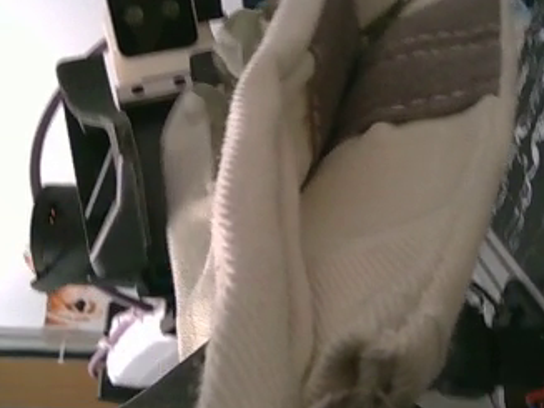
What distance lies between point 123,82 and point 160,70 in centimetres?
1.9

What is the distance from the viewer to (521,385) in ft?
2.094

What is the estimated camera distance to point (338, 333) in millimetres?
89

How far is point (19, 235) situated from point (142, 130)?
0.631 metres

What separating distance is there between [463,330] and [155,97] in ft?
1.391

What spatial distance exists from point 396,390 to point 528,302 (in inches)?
26.26

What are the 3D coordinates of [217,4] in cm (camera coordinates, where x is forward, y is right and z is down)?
(33.5, -2.8, -10.2)

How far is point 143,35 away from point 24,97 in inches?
20.49

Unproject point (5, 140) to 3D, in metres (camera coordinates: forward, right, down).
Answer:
(0.810, -0.327, -0.078)

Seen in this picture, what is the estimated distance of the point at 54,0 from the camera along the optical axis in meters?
0.740

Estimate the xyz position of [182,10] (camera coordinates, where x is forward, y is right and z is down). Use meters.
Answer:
(0.327, -0.045, -0.096)

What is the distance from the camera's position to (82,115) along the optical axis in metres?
0.256

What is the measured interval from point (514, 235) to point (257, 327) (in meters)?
0.718

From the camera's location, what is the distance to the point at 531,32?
745 mm

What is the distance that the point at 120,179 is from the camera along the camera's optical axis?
0.684 feet

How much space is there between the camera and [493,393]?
27.09 inches

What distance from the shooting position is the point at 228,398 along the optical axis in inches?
2.98

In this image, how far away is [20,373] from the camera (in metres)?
0.914

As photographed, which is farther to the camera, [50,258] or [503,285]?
[503,285]
